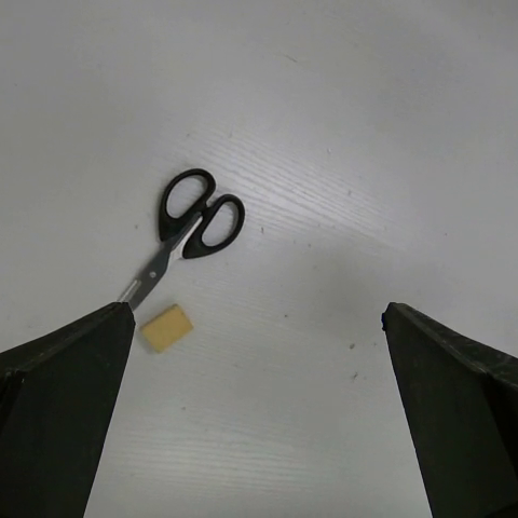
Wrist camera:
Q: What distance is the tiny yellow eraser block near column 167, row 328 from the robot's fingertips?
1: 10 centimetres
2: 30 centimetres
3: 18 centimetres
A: 3
